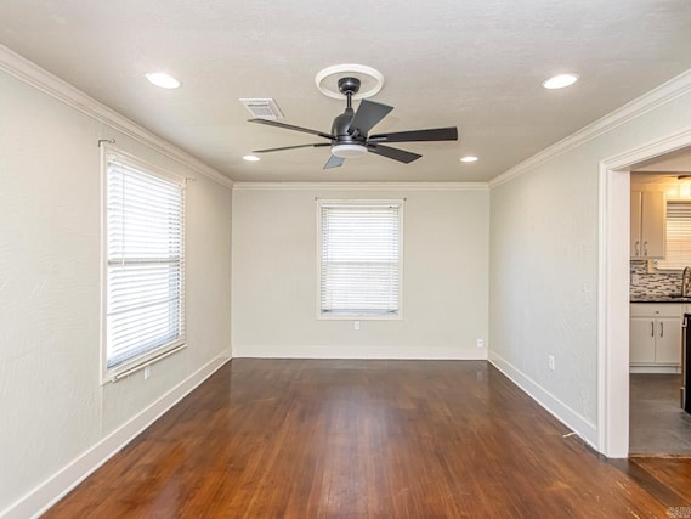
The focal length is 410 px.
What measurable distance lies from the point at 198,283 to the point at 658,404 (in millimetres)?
4989

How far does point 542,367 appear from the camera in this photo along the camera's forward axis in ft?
13.8

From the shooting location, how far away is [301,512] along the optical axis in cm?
238

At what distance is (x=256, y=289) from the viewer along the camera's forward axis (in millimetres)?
6042

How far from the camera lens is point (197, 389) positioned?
14.9ft

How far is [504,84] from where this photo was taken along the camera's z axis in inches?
97.7

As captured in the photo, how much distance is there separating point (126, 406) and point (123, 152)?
79.0 inches

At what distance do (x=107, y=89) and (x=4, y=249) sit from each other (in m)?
1.15

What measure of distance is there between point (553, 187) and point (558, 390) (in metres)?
1.91

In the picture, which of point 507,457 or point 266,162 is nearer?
point 507,457

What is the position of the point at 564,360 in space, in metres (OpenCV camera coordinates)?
(1.97, 0.91, 3.76)

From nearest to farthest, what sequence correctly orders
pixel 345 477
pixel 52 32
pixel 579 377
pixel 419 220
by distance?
pixel 52 32 → pixel 345 477 → pixel 579 377 → pixel 419 220

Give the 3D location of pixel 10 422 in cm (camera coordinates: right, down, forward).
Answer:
(-177, 86, 217)

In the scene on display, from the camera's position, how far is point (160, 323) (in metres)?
3.85

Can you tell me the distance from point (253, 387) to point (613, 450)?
342cm

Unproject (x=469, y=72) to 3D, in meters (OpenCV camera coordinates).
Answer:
(0.69, -1.05, 2.32)

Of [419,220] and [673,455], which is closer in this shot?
[673,455]

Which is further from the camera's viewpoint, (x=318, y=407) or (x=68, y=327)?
(x=318, y=407)

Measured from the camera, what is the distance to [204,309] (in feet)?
16.2

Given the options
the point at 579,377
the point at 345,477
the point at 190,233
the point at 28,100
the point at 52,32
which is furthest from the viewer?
the point at 190,233

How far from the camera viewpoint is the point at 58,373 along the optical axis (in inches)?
99.2

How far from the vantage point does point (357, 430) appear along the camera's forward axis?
3506mm

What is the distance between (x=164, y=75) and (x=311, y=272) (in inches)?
154
